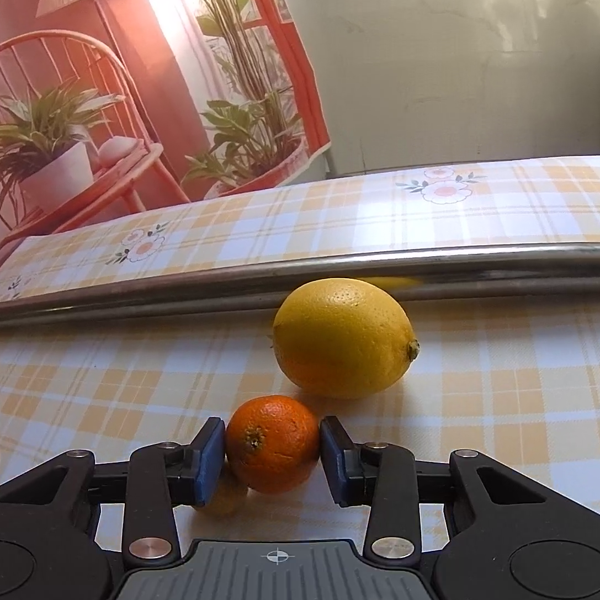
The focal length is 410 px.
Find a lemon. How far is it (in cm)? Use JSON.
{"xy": [345, 339], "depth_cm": 16.2}
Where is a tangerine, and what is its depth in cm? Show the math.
Position in the image: (271, 439)
Opposite edges: (272, 395), (272, 493)
Apparent size = 493 - 395 = 98 px
Real size ≈ 3.3 cm
Distance from the camera = focal length · real size / apparent size = 410 · 3.3 / 98 = 13.8 cm
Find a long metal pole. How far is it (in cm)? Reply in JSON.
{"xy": [510, 270], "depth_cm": 18.3}
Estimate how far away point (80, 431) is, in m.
0.23
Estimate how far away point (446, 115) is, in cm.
106.1
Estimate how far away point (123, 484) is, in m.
0.08
